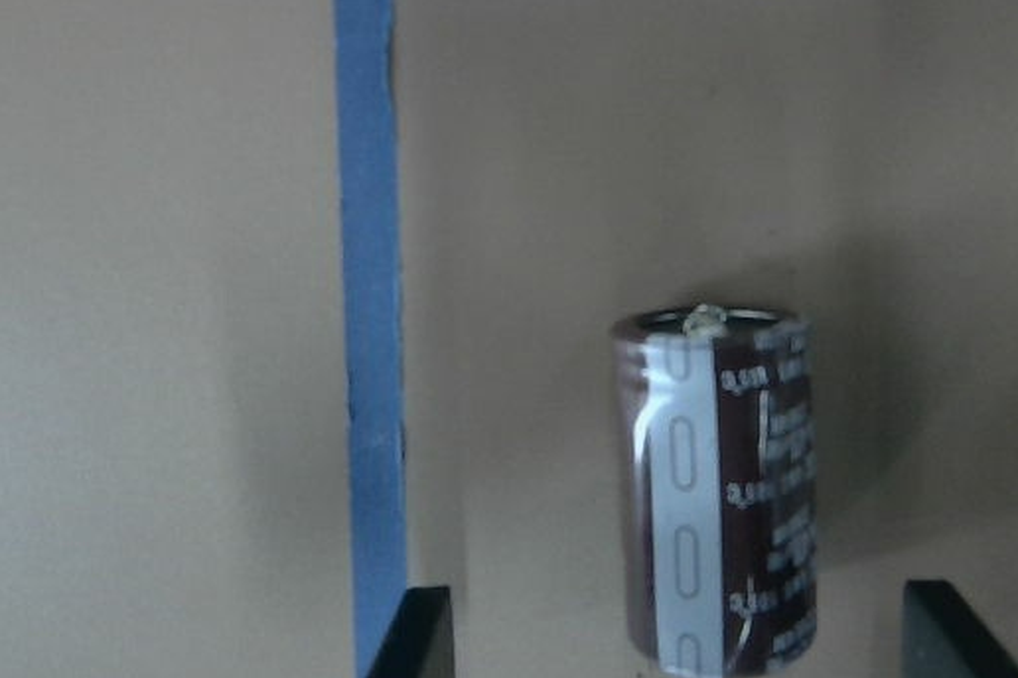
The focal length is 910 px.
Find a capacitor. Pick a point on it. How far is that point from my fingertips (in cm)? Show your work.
Where the fingertips would meet: pixel (671, 620), depth ≈ 16.0 cm
Capacitor: pixel (727, 499), depth ≈ 12.8 cm
Forward = object depth - fingertip depth = 12.8 - 16.0 = -3.2 cm
Right of the fingertips ≈ 0.5 cm
Down from the fingertips ≈ -2.9 cm
Total distance = sqrt(forward^2 + right^2 + down^2) = sqrt((-3.2)^2 + 0.5^2 + (-2.9)^2) = 4.3 cm
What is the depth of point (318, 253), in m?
0.156
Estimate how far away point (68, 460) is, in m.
0.164
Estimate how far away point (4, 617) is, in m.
0.170
